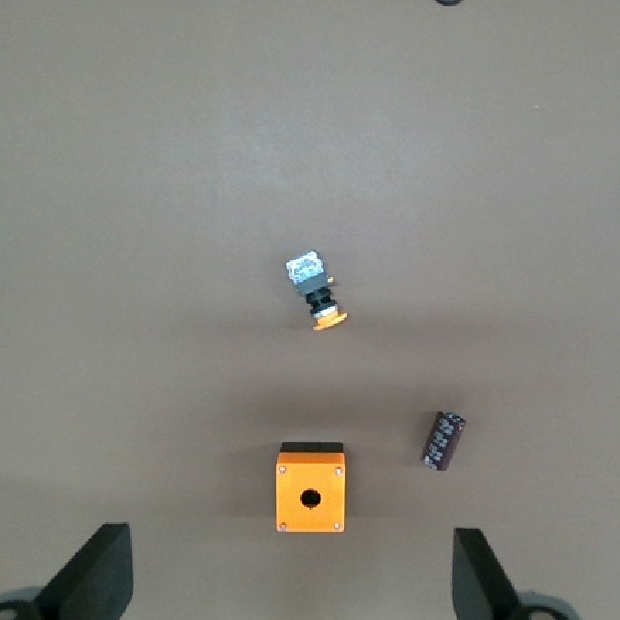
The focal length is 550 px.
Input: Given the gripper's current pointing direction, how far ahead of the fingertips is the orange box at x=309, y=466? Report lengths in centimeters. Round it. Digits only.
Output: 40
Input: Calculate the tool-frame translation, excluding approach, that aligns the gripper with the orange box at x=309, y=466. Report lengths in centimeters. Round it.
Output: left: 1, then down: 12
